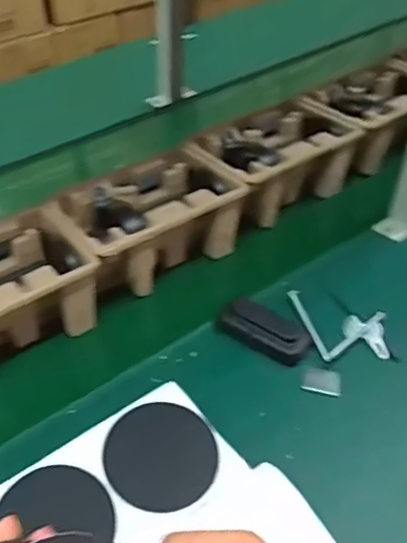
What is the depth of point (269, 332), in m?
0.612
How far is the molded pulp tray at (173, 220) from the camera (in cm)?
72.8
